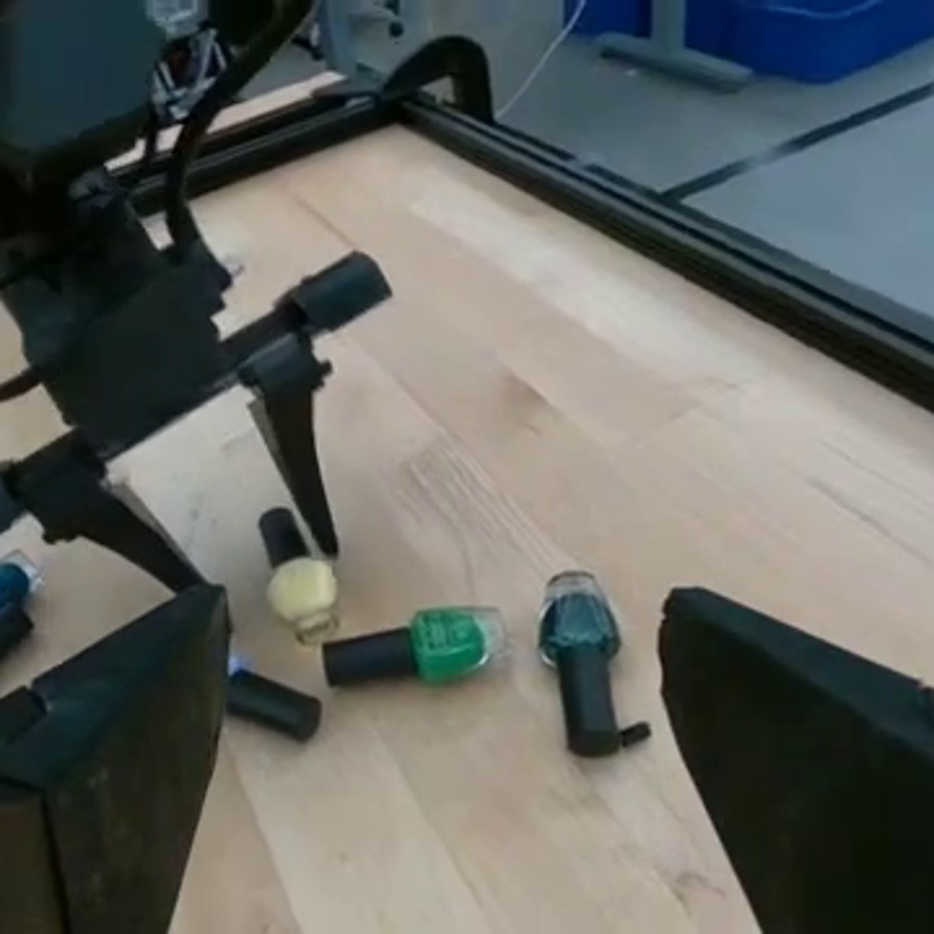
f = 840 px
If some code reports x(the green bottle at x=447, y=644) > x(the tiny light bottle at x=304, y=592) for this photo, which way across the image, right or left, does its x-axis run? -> right
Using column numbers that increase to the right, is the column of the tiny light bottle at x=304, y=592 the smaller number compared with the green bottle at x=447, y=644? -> yes
